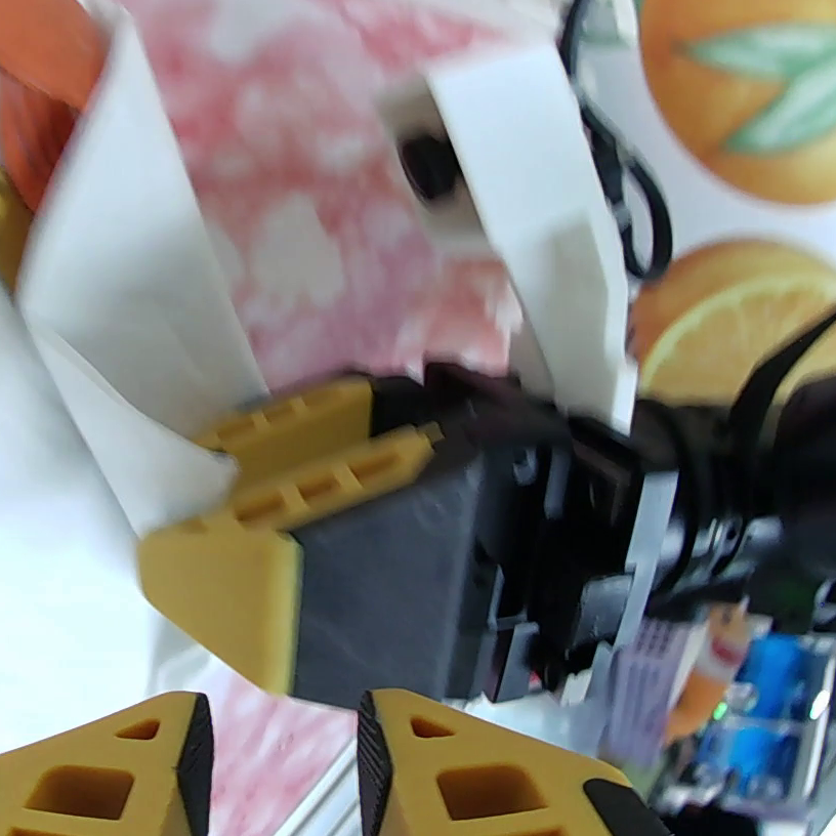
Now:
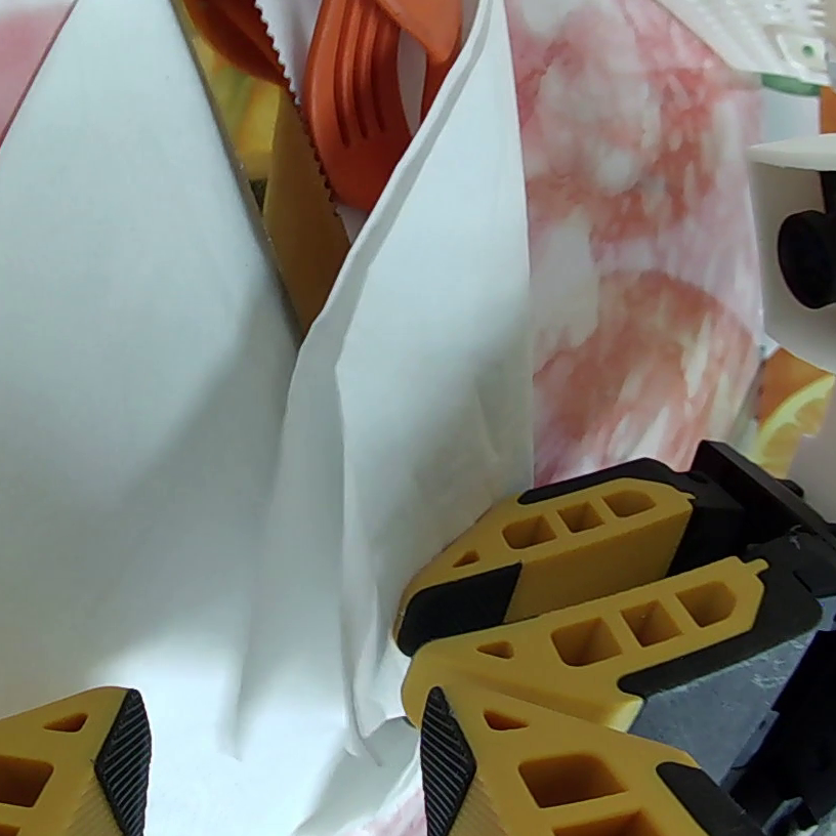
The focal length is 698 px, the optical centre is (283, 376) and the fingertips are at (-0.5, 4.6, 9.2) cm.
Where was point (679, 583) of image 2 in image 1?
[352, 453]
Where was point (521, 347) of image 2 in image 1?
[211, 291]
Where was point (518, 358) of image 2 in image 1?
[209, 299]
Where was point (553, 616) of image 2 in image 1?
[239, 494]
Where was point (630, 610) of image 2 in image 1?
[308, 481]
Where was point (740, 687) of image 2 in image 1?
[409, 531]
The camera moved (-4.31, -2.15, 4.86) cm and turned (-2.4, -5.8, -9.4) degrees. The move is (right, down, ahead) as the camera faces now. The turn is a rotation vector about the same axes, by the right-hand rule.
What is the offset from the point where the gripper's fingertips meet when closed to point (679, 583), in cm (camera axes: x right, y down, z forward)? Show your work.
Match in image 1: (352, 453)
Lens distortion: too large to triangulate
Depth by eye ≈ 10.1 cm
Right of the camera ≈ 6.9 cm
Down from the camera ≈ 3.6 cm
From the fingertips = (right, down, depth) - fingertips = (6.9, 3.6, 10.1) - (-0.5, 4.6, 9.2) = (7.4, -1.0, 0.9) cm
Between the fingers? no
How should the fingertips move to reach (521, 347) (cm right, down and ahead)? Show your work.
Match in image 1: (211, 291)
Lens distortion: small
Corrected for the turn = (211, 291) rotated by (2.4, 5.8, 9.4) degrees = (299, 257)
Shift in x = 299 - 521 = -222 px
Pixels from centre = 299 - 283 = 16 px
Depth = (focal length * move right - pixels from centre * move ahead) / shift = (698 * (-4.31) - 16 * 4.86) / (-222) = (-3008.38 - 77.76) / (-222) = -3086.14 / (-222) = 13.9 cm
Right of the camera ≈ 5.0 cm
Down from the camera ≈ -0.6 cm
From the fingertips = (right, down, depth) - fingertips = (5.0, -0.6, 13.9) - (-0.5, 4.6, 9.2) = (5.5, -5.2, 4.7) cm
Between the fingers? no
